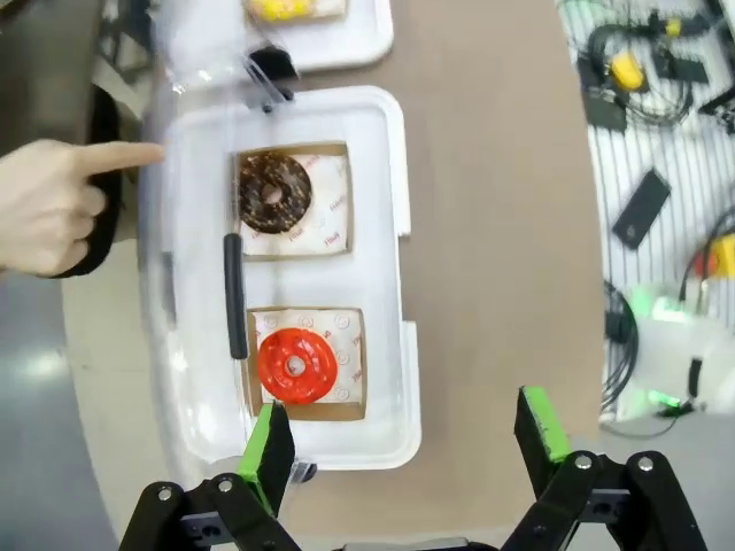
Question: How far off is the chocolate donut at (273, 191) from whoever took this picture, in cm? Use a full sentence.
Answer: The image puts the chocolate donut at (273, 191) at a depth of 46.1 cm.

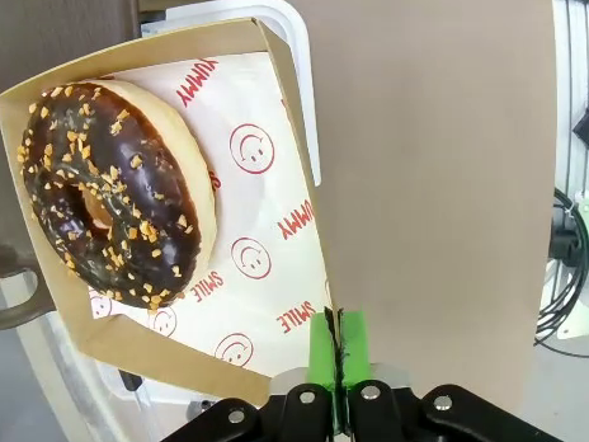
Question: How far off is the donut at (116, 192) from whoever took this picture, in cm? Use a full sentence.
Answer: The image puts the donut at (116, 192) at a depth of 13.8 cm.

